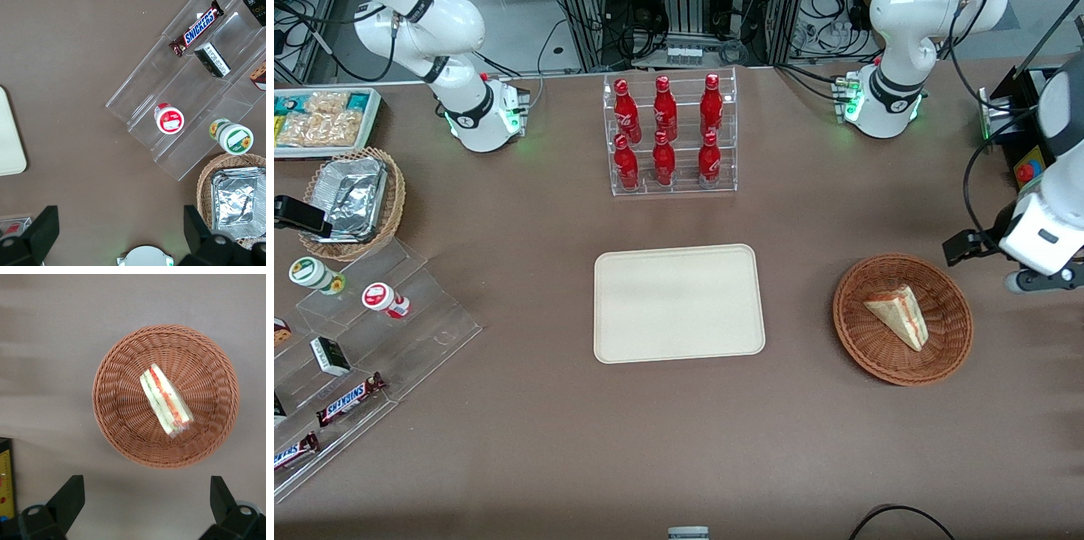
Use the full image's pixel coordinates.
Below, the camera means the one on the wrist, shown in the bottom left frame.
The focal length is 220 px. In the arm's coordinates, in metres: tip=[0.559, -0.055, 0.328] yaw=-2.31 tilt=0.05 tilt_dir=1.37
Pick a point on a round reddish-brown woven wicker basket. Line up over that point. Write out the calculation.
Round reddish-brown woven wicker basket: pixel (199, 385)
Spot straight below the gripper: (162, 416)
Offset right in the image ≈ 0.075 m
Offset up in the image ≈ 0.045 m
Image right, in the arm's axes = (cos(yaw), sin(yaw)) = (cos(-2.31), sin(-2.31)) = (-0.674, -0.739)
Image up, in the arm's axes = (-sin(yaw), cos(yaw)) = (0.739, -0.674)
Move = offset right × image right + offset up × image up = 0.075 × (-0.674, -0.739) + 0.045 × (0.739, -0.674) = (-0.017, -0.086) m
Target = tip + move = (0.559, -0.055) + (-0.017, -0.086) = (0.542, -0.141) m
Length of the move = √((-0.017)² + (-0.086)²) = 0.088 m
Lined up to begin with (within 0.02 m)? 0.088 ≥ 0.02, so no
